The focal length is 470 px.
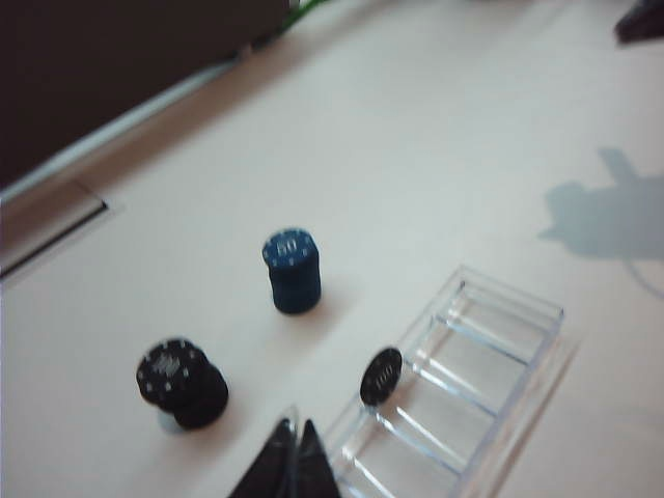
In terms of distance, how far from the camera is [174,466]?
0.301 meters

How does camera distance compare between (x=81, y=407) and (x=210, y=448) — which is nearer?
(x=210, y=448)

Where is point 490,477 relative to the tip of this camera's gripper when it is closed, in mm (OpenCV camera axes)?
(92, 89, 168)

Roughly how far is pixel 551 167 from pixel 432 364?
0.234 m

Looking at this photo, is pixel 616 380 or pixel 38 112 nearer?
pixel 616 380

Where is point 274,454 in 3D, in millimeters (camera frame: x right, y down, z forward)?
(-12, 36, 84)

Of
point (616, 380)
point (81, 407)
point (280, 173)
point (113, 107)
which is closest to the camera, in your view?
point (616, 380)

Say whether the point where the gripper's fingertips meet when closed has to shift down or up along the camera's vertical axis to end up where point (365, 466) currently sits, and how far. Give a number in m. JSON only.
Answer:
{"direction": "down", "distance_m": 0.090}

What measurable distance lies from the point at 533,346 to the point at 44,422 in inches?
13.74

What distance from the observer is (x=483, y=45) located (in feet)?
2.060

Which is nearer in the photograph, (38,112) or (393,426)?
(393,426)

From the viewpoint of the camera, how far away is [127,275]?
0.437m

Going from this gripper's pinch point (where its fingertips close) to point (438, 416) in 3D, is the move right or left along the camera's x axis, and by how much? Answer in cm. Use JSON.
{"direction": "right", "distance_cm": 7.0}

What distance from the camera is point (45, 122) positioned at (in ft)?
1.826

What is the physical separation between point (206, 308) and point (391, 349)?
17.4cm

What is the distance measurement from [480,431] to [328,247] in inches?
7.75

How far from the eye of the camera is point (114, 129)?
2.131ft

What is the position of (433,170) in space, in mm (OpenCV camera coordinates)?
(90, -78, 462)

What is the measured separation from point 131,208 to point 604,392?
0.465 m

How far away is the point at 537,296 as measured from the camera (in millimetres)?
339

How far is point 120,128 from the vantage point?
2.129 ft

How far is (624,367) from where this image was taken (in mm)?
292

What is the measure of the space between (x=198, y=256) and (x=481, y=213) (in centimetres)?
25.8

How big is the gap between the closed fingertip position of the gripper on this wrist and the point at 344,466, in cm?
20.8

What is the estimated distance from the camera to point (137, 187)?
0.537 meters

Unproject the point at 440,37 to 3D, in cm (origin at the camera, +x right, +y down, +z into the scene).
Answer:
(14.0, -30.0, 66.7)

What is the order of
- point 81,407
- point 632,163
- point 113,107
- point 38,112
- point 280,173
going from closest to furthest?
point 81,407
point 632,163
point 280,173
point 38,112
point 113,107
